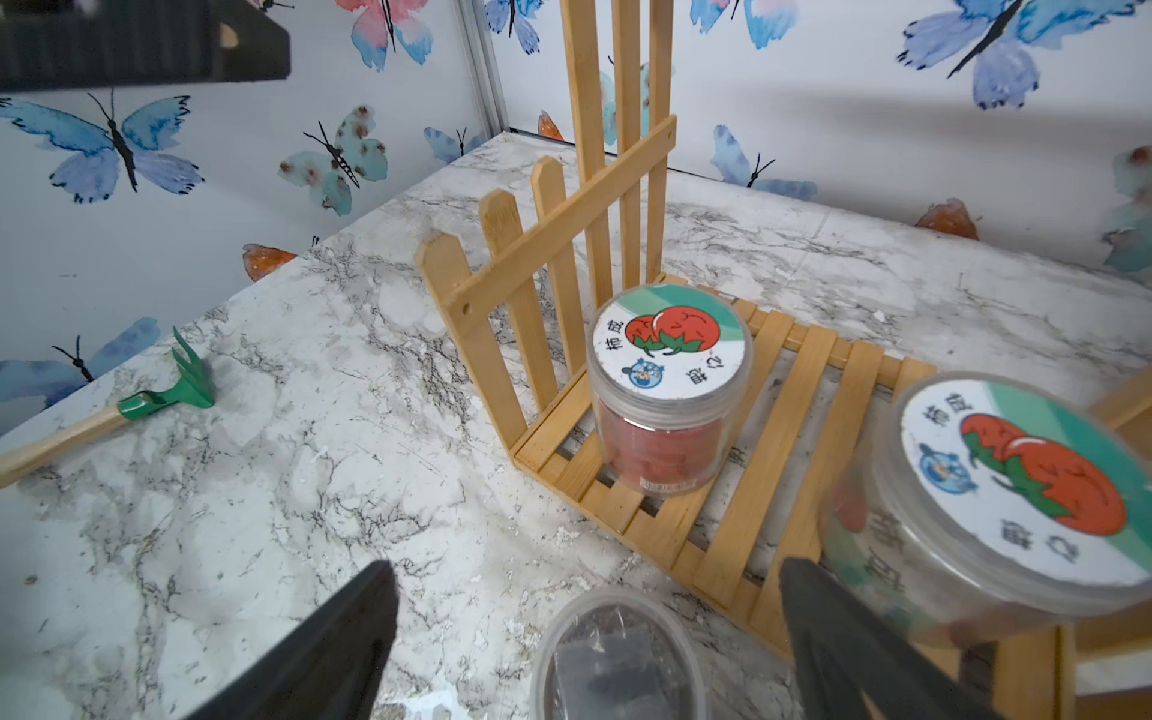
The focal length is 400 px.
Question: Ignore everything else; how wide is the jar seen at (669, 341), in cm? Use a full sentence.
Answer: From the image, the width of the jar seen at (669, 341) is estimated at 7.0 cm.

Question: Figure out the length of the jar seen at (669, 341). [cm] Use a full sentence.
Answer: In the real world, the longest dimension of the jar seen at (669, 341) is about 11.5 cm.

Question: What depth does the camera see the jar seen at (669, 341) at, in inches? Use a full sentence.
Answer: Seen from the camera, the jar seen at (669, 341) lies at a depth of 8.0 in.

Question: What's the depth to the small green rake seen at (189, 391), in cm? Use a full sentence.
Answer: The small green rake seen at (189, 391) sits 34.6 cm from the camera.

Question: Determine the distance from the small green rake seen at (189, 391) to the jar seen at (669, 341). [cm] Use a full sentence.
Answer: A straight line from the small green rake seen at (189, 391) to the jar seen at (669, 341) would be 40.8 cm long.

